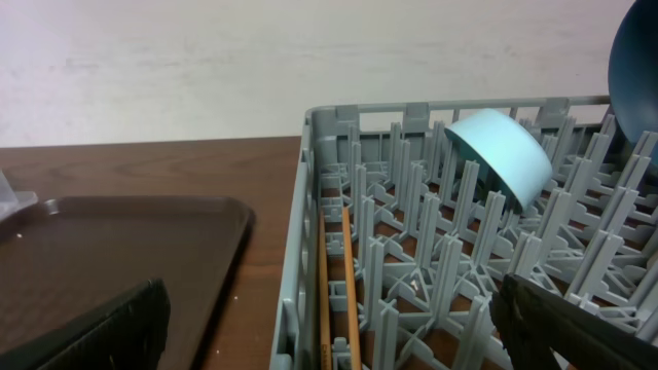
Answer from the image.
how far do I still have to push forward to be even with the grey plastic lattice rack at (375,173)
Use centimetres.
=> The approach depth from the fingertips to the grey plastic lattice rack at (375,173) is about 35.2 centimetres.
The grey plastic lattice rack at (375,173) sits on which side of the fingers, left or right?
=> Measured against the claw, the grey plastic lattice rack at (375,173) lies right.
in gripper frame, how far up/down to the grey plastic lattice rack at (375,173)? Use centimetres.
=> In the gripper's frame, the vertical correction needed to align with the grey plastic lattice rack at (375,173) is 10.7 centimetres down.
